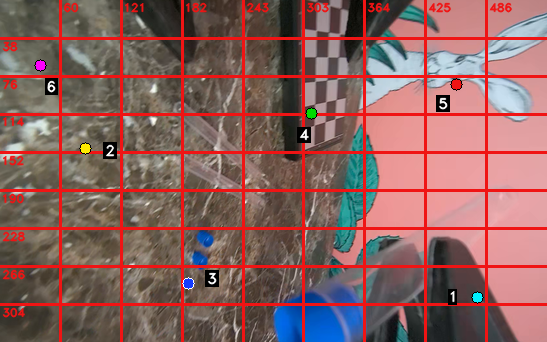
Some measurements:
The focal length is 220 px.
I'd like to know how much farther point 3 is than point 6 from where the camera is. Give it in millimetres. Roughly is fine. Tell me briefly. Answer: by 133 mm
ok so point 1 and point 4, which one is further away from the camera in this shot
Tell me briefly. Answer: Point 4, by depth.
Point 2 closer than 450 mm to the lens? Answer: Yes.
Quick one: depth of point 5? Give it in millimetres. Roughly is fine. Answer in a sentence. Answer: I'd estimate 436 mm.
